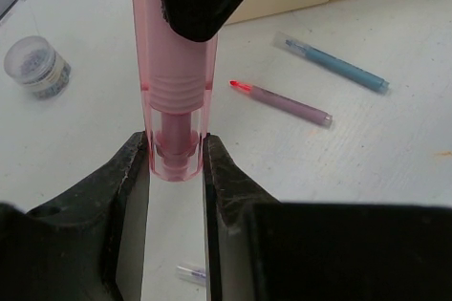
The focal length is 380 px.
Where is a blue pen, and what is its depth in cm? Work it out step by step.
Pixel: (285, 42)
Edges: (276, 38), (387, 88)
Size in the image = sqrt((387 - 276)^2 + (88 - 38)^2) = 122 px
Physical size ≈ 11.9 cm
Depth = focal length * physical size / size in the image = 380 * 11.9 / 122 = 37.1 cm
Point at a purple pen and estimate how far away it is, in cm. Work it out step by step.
Pixel: (310, 114)
Edges: (230, 82), (330, 122)
Size in the image = sqrt((330 - 230)^2 + (122 - 82)^2) = 108 px
Physical size ≈ 10.5 cm
Depth = focal length * physical size / size in the image = 380 * 10.5 / 108 = 36.9 cm
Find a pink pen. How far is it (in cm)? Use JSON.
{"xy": [176, 64], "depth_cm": 12.0}
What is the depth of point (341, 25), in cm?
38.3
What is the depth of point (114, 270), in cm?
7.7
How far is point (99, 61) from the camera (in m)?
0.462
